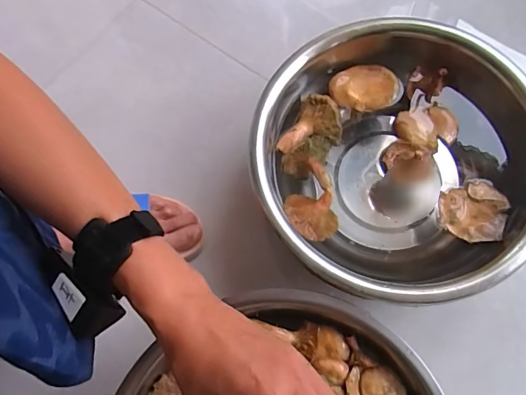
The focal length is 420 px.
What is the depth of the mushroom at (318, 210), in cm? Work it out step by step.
Opposite edges: (309, 159), (323, 241)
True size ≈ 9.5 cm
Size in pixels = √((323 - 309)² + (241 - 159)²) = 83 px
Depth = focal length × true size / size in pixels = 420 × 9.5 / 83 = 48.1 cm
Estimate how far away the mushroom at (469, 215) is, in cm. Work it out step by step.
Opposite edges: (437, 209), (509, 209)
True size ≈ 8.1 cm
Size in pixels = 509 - 437 = 72 px
Depth = focal length × true size / size in pixels = 420 × 8.1 / 72 = 47.2 cm
